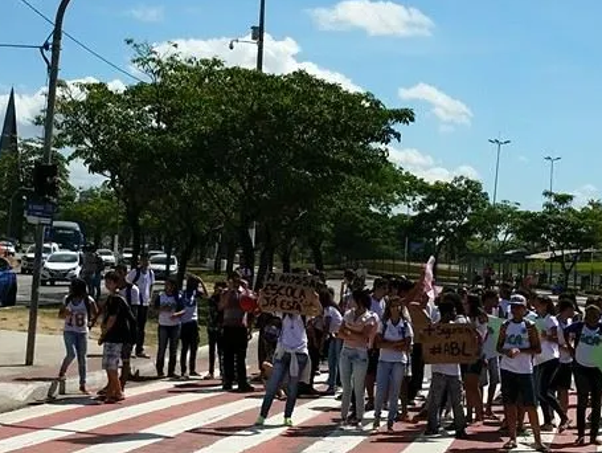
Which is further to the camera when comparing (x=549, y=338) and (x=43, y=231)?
(x=43, y=231)

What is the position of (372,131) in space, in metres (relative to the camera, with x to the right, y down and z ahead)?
(2.32, -3.08, 39.72)

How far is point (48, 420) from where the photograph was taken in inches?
583

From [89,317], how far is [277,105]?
21238 mm

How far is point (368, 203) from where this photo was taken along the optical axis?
63.9m

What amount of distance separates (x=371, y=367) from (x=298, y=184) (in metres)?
20.3

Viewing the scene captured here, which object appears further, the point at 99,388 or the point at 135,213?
the point at 135,213

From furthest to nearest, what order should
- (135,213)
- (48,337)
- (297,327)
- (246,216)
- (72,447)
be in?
(135,213) → (246,216) → (48,337) → (297,327) → (72,447)

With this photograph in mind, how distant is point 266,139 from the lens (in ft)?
124

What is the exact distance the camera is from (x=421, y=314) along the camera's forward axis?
654 inches

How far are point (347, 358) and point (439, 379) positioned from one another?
121 cm

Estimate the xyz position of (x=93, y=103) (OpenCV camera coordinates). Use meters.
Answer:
(-7.11, -4.18, 41.44)

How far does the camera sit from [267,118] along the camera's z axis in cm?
3770

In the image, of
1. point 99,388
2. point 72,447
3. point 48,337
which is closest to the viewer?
point 72,447

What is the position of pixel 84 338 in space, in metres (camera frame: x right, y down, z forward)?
(-3.05, 1.57, 17.17)

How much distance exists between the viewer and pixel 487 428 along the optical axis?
15.8 m

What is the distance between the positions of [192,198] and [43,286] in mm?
14771

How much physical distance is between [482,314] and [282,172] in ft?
71.6

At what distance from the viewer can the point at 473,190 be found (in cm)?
8016

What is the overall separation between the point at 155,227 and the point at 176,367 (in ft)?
141

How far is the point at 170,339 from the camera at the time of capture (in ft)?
68.5

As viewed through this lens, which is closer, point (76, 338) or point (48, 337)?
point (76, 338)

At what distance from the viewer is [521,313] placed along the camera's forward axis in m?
14.7
